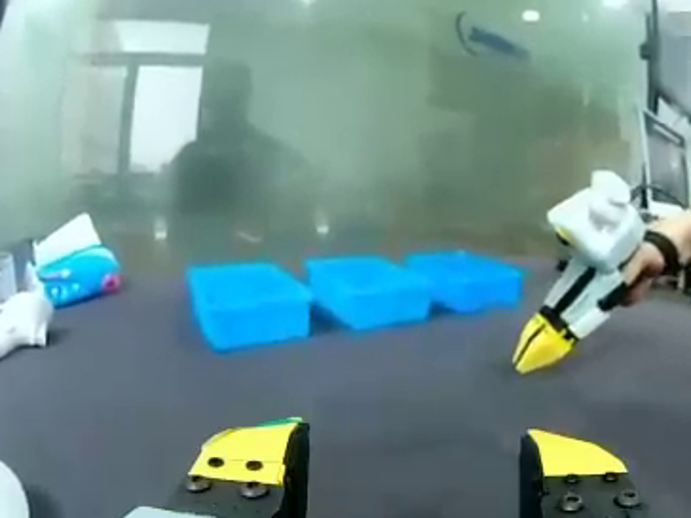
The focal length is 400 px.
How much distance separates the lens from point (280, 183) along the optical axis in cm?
68.5

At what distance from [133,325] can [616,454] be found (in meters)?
0.508

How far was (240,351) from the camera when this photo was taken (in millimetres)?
396

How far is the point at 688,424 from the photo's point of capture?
22.5 centimetres

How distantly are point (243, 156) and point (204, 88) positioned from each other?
0.137 m

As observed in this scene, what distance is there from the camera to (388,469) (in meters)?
0.230

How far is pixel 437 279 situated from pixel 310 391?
297mm

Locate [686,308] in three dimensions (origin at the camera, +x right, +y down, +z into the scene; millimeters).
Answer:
(600, 90, 525)

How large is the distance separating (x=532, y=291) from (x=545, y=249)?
432mm

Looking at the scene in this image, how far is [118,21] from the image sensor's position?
0.498 metres

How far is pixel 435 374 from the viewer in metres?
0.358

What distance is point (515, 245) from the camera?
0.951 metres

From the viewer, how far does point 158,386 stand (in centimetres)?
31.5

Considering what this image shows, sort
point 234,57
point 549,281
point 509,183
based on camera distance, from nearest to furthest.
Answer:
1. point 234,57
2. point 549,281
3. point 509,183

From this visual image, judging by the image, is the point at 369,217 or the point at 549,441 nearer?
the point at 549,441

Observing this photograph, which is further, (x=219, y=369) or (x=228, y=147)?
(x=228, y=147)

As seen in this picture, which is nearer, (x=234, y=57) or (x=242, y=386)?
(x=242, y=386)

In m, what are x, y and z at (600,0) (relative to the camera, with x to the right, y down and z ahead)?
(0.783, -0.864, 0.916)

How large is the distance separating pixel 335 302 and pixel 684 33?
3.227 ft

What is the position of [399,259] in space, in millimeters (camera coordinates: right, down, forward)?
(110, 0, 819)

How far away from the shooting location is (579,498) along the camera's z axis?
6.1cm

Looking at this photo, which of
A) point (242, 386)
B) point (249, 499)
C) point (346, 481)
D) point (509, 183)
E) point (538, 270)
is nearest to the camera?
point (249, 499)

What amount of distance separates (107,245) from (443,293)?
540 millimetres
